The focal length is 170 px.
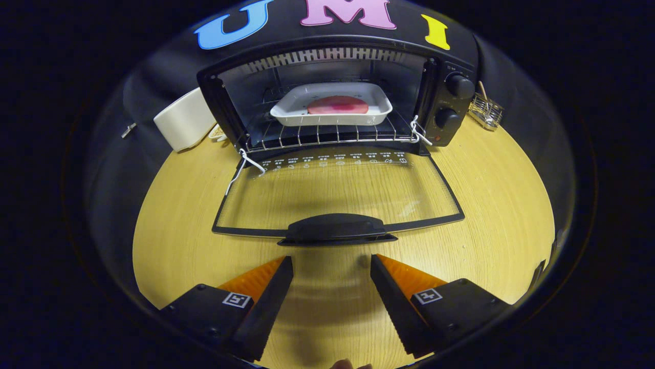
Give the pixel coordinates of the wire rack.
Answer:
(328,134)

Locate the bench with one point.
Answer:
(491, 205)

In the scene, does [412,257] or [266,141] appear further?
[266,141]

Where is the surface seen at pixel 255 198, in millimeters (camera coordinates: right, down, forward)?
(-104, 12, 213)

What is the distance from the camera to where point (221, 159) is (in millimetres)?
272

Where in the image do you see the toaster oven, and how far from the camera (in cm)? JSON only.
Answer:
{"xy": [335, 97], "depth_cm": 21.2}

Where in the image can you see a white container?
[186, 124]

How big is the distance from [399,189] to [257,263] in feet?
0.661

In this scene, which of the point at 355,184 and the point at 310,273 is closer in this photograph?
the point at 310,273

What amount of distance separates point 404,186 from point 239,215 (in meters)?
0.224

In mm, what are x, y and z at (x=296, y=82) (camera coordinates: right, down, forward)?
(-78, -279, 294)

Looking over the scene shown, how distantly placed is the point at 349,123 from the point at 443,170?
0.561 feet

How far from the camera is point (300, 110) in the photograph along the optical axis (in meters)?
0.201

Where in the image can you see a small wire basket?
(486,110)

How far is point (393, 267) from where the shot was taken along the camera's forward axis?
11.5 centimetres

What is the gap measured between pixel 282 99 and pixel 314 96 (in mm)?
52

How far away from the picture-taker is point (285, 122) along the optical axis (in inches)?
7.41

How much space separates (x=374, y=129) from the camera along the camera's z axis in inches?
8.35

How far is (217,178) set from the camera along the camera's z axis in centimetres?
24.3

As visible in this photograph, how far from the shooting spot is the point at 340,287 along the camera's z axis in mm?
144

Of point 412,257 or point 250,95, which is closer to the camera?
point 412,257

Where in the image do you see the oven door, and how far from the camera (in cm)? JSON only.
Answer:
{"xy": [337, 192], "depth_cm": 20.8}

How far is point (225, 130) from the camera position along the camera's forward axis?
18.2 cm
